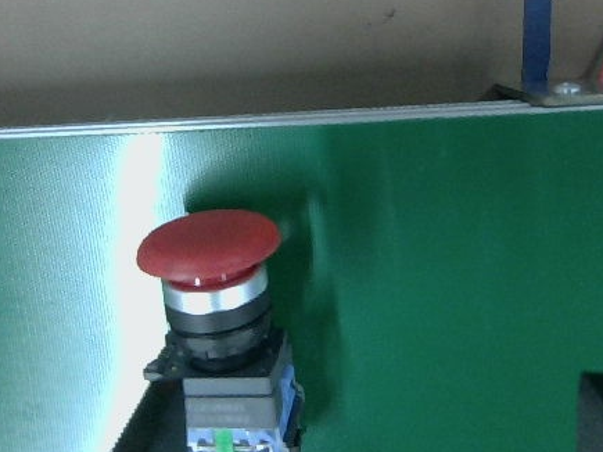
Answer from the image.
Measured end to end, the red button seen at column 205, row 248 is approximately 0.037 m.
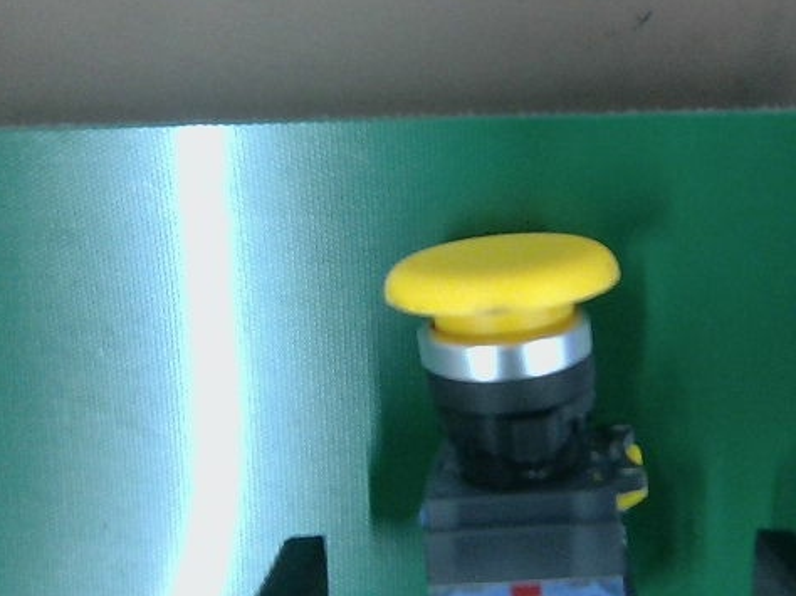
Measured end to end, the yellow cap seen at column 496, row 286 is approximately 0.039 m.
